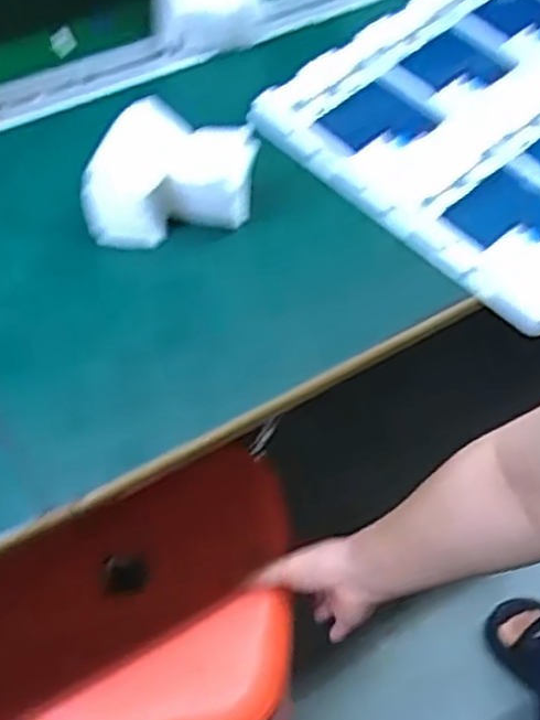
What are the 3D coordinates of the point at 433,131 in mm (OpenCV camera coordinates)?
(127, -175, 630)

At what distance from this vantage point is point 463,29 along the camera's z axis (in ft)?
2.307

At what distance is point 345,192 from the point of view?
591mm

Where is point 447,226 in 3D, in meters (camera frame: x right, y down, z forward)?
(0.129, -0.095, 0.582)

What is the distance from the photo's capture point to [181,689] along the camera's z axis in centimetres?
65.1

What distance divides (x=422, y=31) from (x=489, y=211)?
18.9 cm

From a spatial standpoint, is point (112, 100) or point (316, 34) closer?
point (112, 100)

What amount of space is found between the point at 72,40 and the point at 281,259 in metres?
0.267

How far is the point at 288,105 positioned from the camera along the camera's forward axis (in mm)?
624

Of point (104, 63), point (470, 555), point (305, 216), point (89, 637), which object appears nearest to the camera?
point (470, 555)

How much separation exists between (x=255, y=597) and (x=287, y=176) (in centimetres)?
35.0

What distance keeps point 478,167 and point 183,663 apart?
1.531ft

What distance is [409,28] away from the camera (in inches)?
26.82

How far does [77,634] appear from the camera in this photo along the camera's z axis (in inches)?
29.95

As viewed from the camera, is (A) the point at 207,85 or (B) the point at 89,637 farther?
(B) the point at 89,637

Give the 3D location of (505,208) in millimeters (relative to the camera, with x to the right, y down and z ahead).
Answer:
(173, -109, 593)

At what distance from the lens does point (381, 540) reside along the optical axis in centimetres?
59.1

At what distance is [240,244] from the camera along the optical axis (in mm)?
569

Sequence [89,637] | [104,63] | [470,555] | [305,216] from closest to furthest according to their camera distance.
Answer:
[470,555], [305,216], [104,63], [89,637]

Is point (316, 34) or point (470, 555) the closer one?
point (470, 555)

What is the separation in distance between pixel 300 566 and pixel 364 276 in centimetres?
25.5

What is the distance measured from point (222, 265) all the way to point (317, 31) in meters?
0.264

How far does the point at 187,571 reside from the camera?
77.7cm
